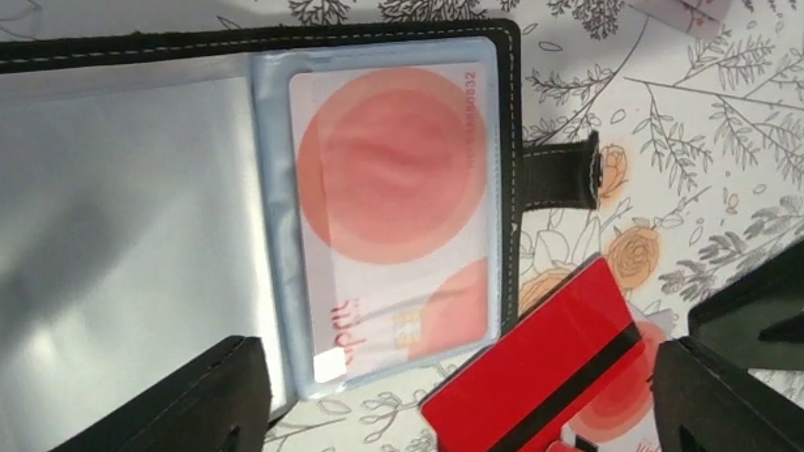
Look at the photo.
### As pictured, is the card holder at pixel (x=118, y=160) to the left or the right of the gripper fingers?
Left

### Assuming the red card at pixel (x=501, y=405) does not move, does the gripper need to slide leftward to line up with it? Reply YES or NO.
NO

### If a person carried the red card to the card holder at pixel (x=118, y=160), would they be moving it farther from the camera or closer to the camera?
Closer

### Which vertical direction in the frame moves the gripper toward the red card?
Down

### In the picture, does the path from the red card to the card holder at pixel (x=118, y=160) go down or up?
Up

